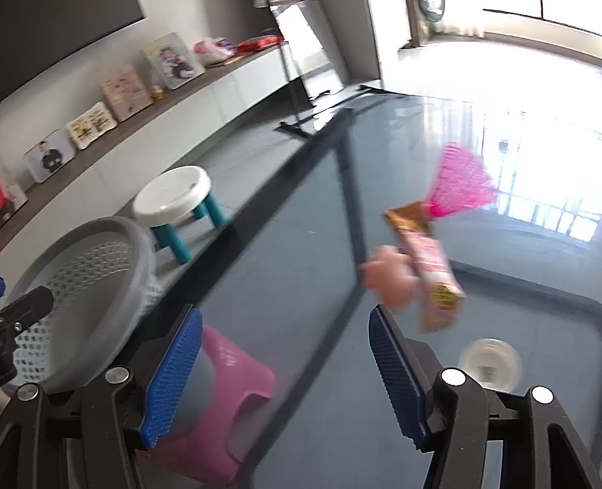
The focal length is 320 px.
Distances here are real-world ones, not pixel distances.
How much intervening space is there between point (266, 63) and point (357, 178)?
1161mm

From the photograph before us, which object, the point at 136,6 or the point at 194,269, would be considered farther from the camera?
the point at 136,6

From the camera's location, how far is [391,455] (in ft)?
0.52

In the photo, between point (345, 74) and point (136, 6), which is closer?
point (136, 6)

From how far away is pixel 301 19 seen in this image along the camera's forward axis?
1.42 m

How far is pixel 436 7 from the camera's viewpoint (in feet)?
6.78

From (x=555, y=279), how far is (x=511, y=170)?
0.16 metres

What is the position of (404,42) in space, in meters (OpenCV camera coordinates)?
(0.837, -1.585, 2.106)

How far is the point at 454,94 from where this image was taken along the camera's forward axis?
1.47 m

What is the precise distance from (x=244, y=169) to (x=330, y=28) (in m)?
1.07

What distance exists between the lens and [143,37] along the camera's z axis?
1.02 m

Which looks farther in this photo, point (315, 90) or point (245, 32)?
point (315, 90)

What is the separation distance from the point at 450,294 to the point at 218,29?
163.6 cm

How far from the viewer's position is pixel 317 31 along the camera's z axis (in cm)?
153.8

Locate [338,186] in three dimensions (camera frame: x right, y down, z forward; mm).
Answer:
(42, -64, 354)

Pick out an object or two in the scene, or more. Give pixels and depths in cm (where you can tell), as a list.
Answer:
- glass table (568, 356)
- snack wrapper (428, 264): 21.3 cm

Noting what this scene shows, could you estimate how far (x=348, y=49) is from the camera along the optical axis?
5.378 feet

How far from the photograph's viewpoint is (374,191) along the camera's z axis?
335 millimetres
